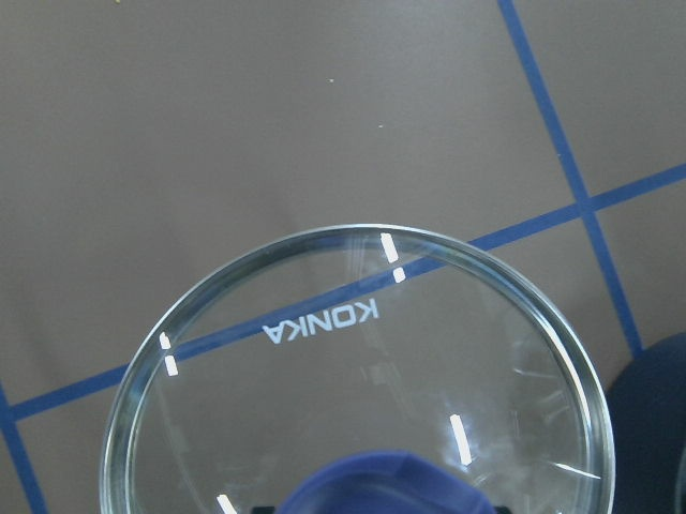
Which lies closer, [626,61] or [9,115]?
[9,115]

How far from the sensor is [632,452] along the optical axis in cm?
28.6

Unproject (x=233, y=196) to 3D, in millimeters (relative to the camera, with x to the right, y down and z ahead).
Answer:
(-71, -41, 322)

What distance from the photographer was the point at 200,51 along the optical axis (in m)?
0.322

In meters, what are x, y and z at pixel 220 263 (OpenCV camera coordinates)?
(-0.079, 0.003, 0.321)

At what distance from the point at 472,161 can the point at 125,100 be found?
0.750 ft

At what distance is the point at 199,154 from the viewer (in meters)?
0.321

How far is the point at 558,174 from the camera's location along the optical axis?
13.24 inches

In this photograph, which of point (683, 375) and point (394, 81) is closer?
point (683, 375)

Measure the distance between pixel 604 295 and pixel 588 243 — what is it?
0.036 meters

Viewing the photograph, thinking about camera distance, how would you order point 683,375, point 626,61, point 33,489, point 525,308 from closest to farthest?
point 525,308 → point 683,375 → point 33,489 → point 626,61

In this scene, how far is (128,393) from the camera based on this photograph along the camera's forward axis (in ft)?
0.628

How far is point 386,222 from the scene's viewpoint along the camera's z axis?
32.9 cm

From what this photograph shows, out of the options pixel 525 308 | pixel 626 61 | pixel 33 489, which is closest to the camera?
pixel 525 308

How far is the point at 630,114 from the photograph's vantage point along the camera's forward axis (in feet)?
1.117

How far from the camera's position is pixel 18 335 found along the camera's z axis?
1.023 feet

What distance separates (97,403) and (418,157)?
26.0 centimetres

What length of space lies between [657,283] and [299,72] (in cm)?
28.1

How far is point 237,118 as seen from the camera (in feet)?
1.060

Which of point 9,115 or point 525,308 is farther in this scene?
point 9,115

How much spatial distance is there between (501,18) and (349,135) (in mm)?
131

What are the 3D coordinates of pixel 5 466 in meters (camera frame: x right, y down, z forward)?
(-0.212, 0.130, 0.310)

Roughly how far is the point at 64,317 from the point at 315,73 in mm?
224
